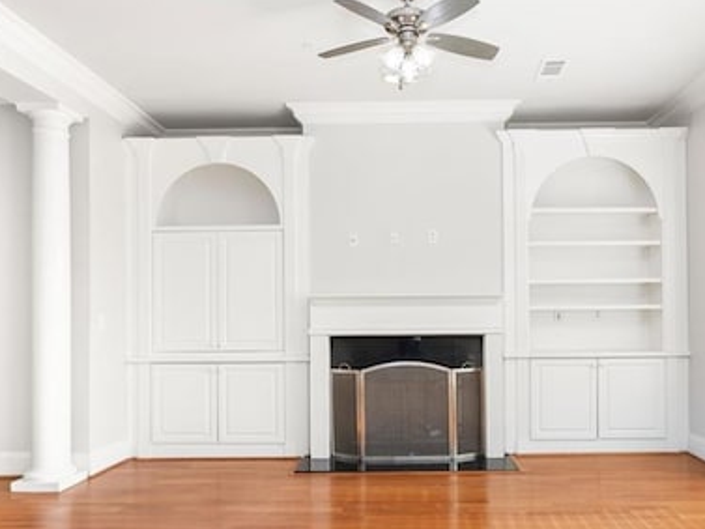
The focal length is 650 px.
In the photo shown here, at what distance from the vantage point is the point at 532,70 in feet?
14.4

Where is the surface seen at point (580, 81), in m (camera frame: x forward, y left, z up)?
(4.61, -1.65, 1.32)

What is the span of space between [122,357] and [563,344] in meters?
3.60

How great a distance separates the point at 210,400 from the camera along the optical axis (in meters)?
5.24

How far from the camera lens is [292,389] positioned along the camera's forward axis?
519 centimetres

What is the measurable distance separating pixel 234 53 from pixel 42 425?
2745mm

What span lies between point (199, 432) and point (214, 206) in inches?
76.6

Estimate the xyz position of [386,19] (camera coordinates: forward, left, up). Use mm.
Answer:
(3255, -174, 1203)

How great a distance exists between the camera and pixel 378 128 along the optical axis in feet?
17.3

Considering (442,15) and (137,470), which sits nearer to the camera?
(442,15)

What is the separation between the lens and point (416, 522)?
3.43 meters

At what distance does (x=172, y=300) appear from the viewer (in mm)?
5346

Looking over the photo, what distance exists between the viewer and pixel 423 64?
337 cm

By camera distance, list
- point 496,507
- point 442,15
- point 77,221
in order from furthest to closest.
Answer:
point 77,221 > point 496,507 > point 442,15

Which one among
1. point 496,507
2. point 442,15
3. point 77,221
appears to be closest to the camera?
point 442,15

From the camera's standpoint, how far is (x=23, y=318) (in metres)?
4.74

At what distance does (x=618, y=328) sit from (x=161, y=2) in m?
4.15

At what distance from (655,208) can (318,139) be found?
280cm

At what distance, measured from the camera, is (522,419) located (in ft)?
16.5

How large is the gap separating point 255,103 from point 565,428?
3.55m

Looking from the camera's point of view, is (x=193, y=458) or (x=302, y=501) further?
(x=193, y=458)

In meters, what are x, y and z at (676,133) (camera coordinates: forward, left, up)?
(5.05, -2.60, 1.05)

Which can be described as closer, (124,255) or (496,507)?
(496,507)
